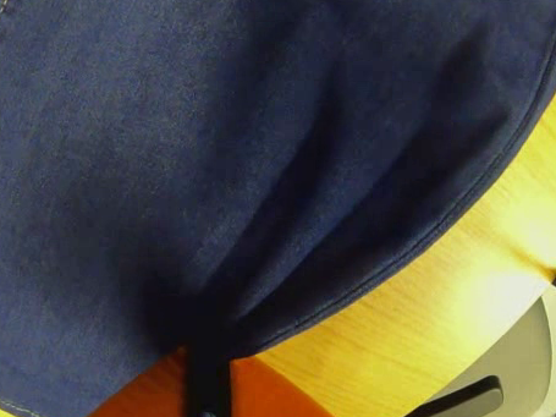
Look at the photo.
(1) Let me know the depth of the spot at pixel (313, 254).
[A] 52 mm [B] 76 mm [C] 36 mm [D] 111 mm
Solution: [D]
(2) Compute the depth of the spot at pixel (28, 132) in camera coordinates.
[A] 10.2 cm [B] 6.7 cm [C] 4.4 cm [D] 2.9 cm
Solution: [A]
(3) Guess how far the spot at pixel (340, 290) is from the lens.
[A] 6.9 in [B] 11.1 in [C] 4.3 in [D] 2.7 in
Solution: [C]
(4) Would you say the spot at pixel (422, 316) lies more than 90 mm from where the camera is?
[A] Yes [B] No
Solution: [A]
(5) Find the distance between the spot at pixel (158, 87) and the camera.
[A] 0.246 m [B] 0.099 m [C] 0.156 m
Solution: [B]
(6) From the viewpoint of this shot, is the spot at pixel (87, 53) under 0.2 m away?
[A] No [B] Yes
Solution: [B]
